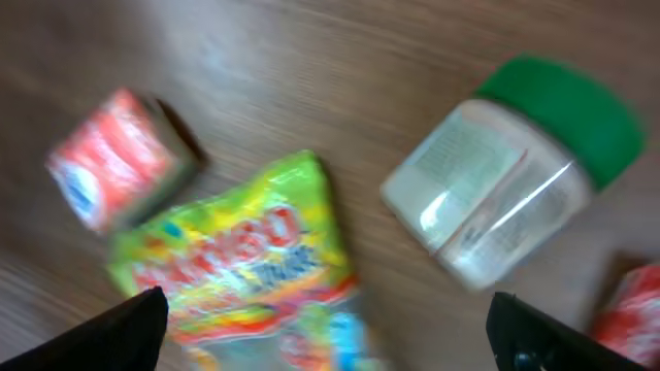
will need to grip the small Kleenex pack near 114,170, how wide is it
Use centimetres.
7.7
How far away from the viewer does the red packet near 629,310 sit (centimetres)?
17.1
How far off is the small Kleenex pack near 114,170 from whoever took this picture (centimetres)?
19.0
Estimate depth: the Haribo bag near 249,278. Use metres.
0.182
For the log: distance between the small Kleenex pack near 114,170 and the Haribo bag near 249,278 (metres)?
0.099
